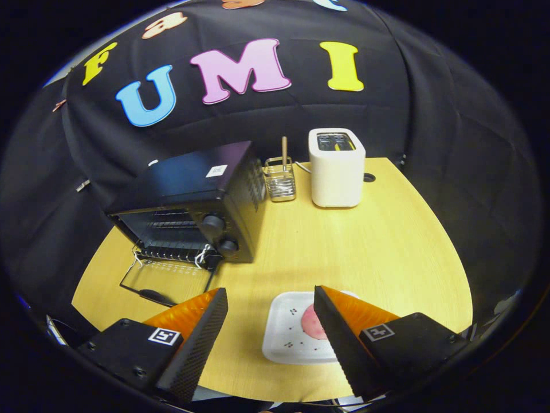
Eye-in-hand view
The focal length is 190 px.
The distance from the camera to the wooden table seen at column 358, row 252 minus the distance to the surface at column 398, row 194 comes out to -106 millimeters.
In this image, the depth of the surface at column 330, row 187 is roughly 412 millimeters.
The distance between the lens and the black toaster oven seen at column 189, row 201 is 254 millimeters.
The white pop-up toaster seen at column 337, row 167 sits 373 millimeters from the camera.
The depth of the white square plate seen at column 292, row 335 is 229 millimeters.
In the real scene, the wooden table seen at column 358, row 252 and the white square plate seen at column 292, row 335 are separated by 217 millimeters, point to point.
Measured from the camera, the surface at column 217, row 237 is 304 millimeters away.
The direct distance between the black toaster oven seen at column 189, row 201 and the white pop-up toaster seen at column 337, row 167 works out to 294 millimeters.
